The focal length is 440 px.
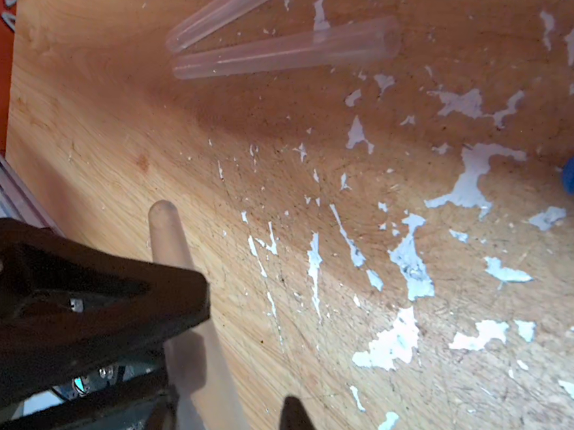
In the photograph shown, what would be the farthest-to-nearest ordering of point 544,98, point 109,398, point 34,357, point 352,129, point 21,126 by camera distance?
1. point 21,126
2. point 352,129
3. point 544,98
4. point 109,398
5. point 34,357

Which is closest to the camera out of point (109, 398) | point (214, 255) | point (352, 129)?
point (109, 398)

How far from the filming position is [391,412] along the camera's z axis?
201 millimetres

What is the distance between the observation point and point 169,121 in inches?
11.52

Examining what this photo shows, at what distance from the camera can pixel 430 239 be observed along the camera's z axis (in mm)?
182

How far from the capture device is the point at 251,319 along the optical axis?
25.3 centimetres

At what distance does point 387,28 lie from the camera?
0.604ft

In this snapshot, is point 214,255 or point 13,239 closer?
point 13,239

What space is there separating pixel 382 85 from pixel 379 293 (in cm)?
8.3

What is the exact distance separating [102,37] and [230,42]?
0.559 feet

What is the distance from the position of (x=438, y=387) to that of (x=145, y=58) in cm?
26.6

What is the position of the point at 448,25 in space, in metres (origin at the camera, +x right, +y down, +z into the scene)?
(0.060, -0.067, 0.169)

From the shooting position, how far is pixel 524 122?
0.16 m

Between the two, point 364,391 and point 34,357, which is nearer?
point 34,357

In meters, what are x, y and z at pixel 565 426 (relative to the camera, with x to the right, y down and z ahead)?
(0.087, 0.062, 0.160)

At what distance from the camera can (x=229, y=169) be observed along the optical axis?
0.26 meters

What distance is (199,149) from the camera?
0.27 m

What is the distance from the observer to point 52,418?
0.11 meters

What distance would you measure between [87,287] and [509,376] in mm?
145

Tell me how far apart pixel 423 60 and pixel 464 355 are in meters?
0.11

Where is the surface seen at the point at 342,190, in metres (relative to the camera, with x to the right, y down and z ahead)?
(0.024, -0.012, 0.206)

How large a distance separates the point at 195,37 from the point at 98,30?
0.15m

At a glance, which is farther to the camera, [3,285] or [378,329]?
[378,329]
